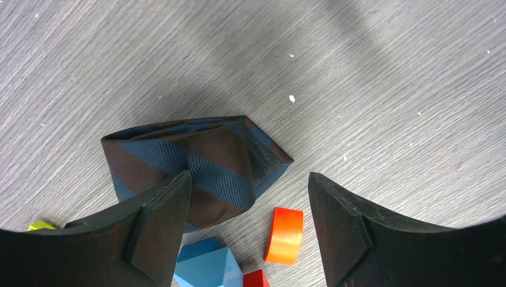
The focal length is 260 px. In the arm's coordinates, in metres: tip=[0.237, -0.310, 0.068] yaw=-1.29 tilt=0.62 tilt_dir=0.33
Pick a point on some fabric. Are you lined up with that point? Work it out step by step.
Fabric: pixel (236, 161)
Spot straight below the gripper: (249, 163)
Error right in the picture ≈ -0.008 m
Error up in the picture ≈ 0.004 m
Picture right, in the arm's axes = (cos(yaw), sin(yaw)) = (cos(-1.29), sin(-1.29)) = (0.277, -0.961)
Picture up, in the arm's axes = (-sin(yaw), cos(yaw)) = (0.961, 0.277)
Move = error right × picture right + error up × picture up = -0.008 × (0.277, -0.961) + 0.004 × (0.961, 0.277) = (0.002, 0.009) m
Goal = tip + move = (0.237, -0.310) + (0.002, 0.009) = (0.239, -0.301) m
Length of the move = √(0.002² + 0.009²) = 0.009 m
Lined up (within 0.02 m)? 0.009 < 0.02, so yes
